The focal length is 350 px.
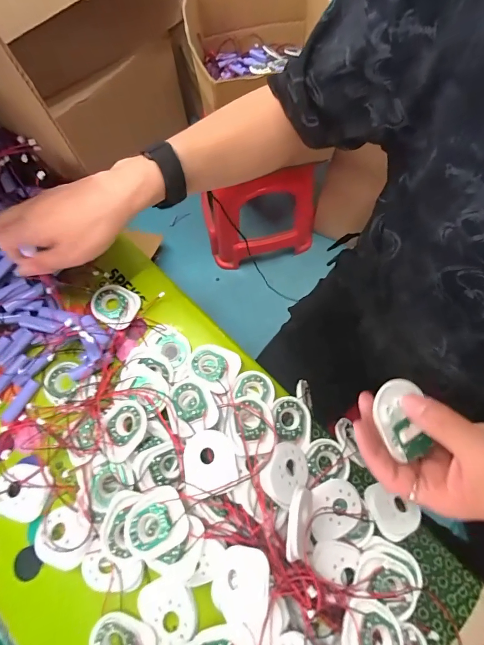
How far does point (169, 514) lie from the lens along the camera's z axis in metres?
0.340

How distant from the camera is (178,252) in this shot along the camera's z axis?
129.0cm

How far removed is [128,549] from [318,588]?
0.172 m

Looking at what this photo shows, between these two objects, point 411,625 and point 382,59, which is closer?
point 382,59

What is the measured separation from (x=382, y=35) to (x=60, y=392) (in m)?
0.455

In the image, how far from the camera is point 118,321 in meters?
0.429

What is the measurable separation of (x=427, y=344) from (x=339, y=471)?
0.555 feet

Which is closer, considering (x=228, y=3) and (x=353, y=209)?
(x=228, y=3)

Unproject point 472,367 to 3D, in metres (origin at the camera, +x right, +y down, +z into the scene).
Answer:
(0.229, 0.041, 0.365)

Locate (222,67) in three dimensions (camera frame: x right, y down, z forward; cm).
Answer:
(-5.3, -66.0, 86.0)

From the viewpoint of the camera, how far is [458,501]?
0.850 ft

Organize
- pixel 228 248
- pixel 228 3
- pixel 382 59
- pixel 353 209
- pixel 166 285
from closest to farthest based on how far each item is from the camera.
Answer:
pixel 382 59 < pixel 166 285 < pixel 228 3 < pixel 353 209 < pixel 228 248

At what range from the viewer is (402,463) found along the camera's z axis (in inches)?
11.15

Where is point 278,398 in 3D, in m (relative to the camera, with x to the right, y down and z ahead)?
(0.038, 0.079, 0.395)

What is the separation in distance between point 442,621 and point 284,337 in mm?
331

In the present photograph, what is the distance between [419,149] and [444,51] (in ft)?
0.306

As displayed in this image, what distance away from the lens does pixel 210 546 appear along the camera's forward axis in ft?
1.141

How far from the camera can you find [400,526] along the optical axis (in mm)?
361

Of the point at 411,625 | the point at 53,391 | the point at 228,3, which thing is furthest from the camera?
the point at 228,3

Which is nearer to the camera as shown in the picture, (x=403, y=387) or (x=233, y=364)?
(x=403, y=387)

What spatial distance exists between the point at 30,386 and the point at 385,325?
0.419m

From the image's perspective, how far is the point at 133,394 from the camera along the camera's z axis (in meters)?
0.381

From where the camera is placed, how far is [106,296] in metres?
0.437
